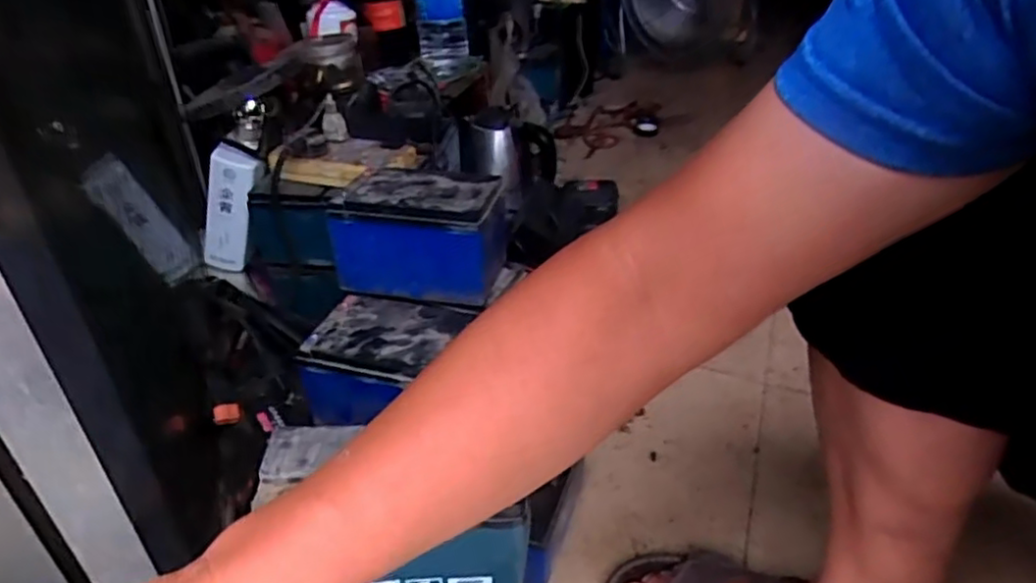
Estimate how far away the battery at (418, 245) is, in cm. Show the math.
Edges: (328, 236), (509, 236)
True size ≈ 18.0 cm
Apparent size = 509 − 328 = 181 px
Focal length ≈ 660 px
Depth = focal length × true size ÷ apparent size = 660 × 18.0 ÷ 181 = 65.6 cm
